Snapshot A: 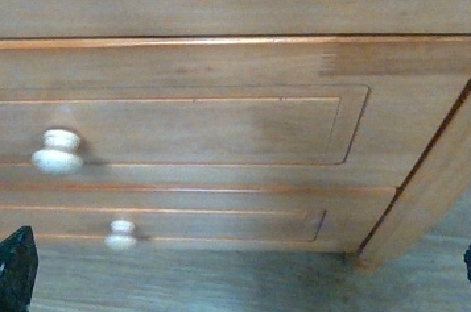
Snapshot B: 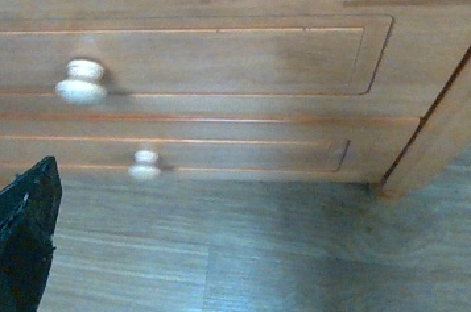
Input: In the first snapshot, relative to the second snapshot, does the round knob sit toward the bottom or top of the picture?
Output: Bottom.
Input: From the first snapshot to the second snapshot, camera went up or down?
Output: Down.
